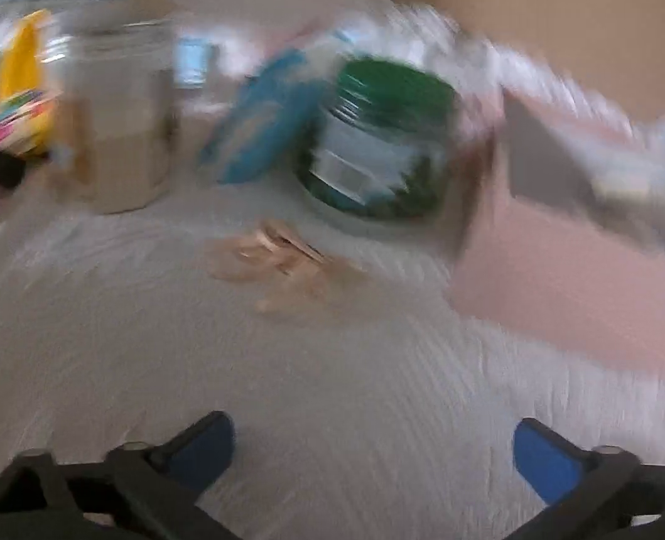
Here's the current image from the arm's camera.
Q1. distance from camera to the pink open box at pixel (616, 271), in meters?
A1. about 0.186 meters

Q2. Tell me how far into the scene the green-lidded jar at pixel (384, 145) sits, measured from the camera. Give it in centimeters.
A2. about 22.3 centimeters

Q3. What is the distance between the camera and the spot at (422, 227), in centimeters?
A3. about 26.5 centimeters

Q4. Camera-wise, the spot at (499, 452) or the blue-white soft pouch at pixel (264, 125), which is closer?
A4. the spot at (499, 452)

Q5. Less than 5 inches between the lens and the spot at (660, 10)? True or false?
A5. false

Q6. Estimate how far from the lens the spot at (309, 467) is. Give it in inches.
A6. about 5.8 inches

